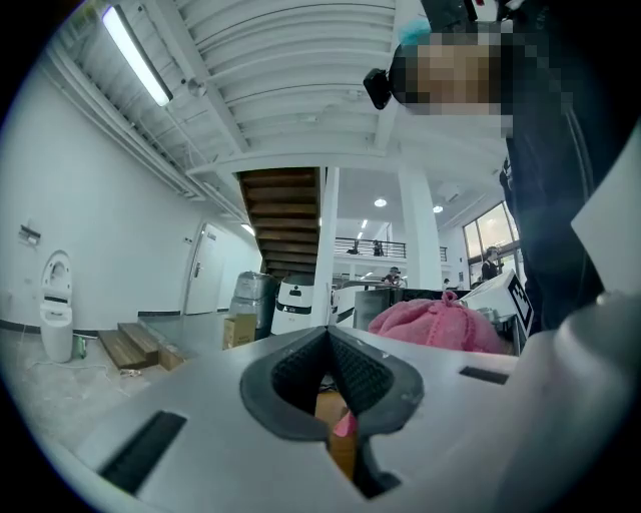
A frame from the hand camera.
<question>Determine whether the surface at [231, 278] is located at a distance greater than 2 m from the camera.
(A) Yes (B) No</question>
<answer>(A)</answer>
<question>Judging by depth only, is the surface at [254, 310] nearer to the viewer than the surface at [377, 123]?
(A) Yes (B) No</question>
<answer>(B)</answer>
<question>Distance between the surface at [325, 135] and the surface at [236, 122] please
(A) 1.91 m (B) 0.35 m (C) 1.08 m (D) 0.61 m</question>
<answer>(C)</answer>
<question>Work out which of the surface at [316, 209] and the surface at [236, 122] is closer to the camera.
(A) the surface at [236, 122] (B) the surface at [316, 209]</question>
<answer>(A)</answer>
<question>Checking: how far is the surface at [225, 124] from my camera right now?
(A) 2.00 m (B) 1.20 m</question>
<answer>(B)</answer>
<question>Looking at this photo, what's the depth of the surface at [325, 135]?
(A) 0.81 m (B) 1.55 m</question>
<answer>(B)</answer>
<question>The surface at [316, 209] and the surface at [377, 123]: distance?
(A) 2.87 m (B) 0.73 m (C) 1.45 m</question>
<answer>(C)</answer>
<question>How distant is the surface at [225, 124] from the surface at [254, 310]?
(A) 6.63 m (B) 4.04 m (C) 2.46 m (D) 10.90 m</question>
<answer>(C)</answer>
